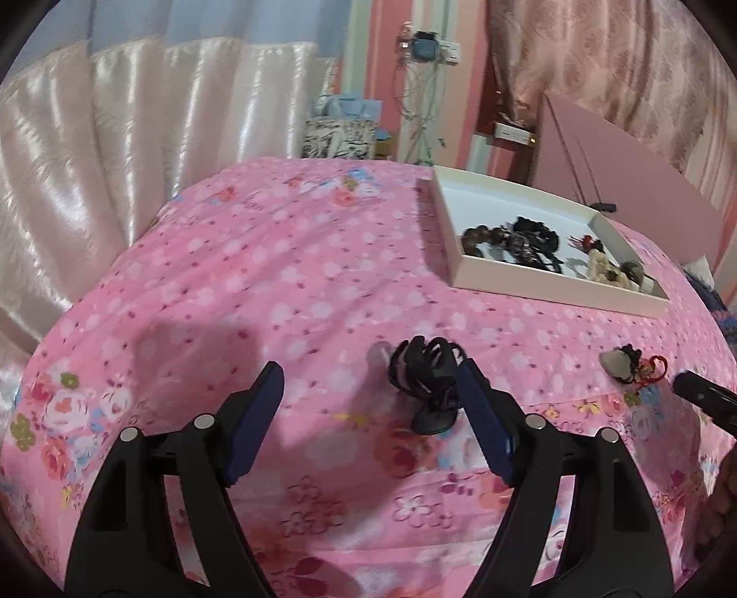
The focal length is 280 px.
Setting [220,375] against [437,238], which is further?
[437,238]

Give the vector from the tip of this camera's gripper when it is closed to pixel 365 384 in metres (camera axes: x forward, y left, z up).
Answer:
(0.029, 0.001, -0.018)

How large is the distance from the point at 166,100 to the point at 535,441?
454 millimetres

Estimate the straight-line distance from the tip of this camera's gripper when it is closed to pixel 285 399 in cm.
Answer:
5.4

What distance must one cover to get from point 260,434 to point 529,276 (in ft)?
0.740

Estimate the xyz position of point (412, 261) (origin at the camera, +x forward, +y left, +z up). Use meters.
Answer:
(0.253, -0.040, 0.029)

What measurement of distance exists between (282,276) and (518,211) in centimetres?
34.5

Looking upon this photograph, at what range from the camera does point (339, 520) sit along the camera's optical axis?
0.100 metres

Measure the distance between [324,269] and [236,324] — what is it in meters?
0.086

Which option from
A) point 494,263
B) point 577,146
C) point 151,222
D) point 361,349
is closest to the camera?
point 361,349

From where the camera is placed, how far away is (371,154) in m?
0.685

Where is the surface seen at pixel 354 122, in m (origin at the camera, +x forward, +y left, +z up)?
(0.621, 0.034, 0.430)

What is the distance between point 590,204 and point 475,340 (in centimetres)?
116.5

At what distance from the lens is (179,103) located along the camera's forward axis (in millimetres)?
262

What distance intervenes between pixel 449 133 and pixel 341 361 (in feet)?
3.470

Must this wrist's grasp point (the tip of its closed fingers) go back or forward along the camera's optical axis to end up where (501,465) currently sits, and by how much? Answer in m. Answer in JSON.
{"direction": "back", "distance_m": 0.069}

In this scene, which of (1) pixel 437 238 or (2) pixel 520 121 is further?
(2) pixel 520 121

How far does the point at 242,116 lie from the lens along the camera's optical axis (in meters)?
0.418

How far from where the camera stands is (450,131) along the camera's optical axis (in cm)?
92.8

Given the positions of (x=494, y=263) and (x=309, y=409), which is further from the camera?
(x=494, y=263)

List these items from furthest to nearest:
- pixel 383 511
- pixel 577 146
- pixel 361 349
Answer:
pixel 577 146
pixel 361 349
pixel 383 511

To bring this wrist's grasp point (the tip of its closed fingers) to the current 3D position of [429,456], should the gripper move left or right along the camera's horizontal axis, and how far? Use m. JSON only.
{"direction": "right", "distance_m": 0.032}

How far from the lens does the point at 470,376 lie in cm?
9.5

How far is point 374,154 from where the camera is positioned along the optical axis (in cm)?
70.1

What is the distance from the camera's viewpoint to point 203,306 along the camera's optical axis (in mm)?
179

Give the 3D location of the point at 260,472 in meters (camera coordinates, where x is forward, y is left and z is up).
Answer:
(0.113, 0.053, -0.089)

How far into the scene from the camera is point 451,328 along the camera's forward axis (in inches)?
7.77
